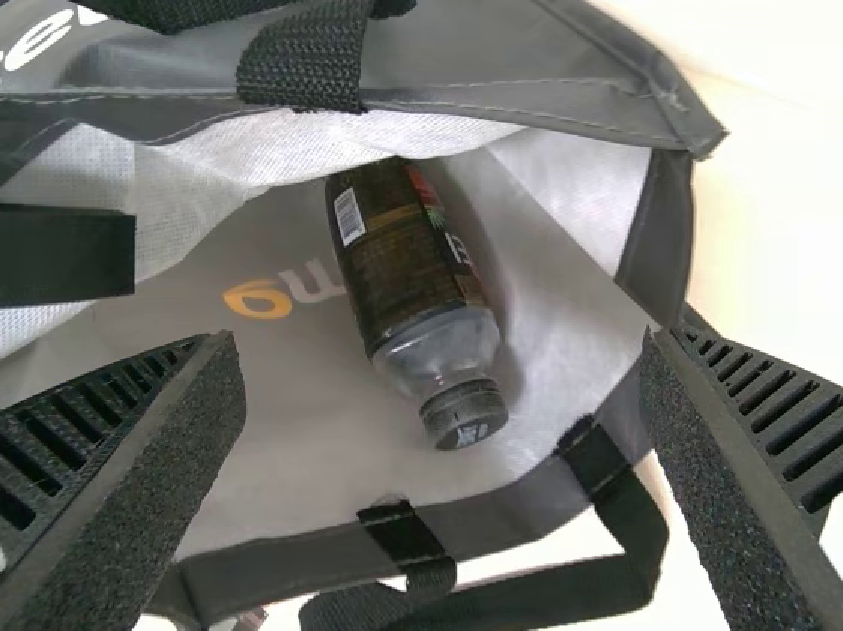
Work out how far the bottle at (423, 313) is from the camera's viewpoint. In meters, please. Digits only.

0.278

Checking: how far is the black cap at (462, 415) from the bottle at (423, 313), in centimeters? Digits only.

5.1

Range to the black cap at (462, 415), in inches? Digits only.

10.5

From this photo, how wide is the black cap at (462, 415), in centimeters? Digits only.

3.7

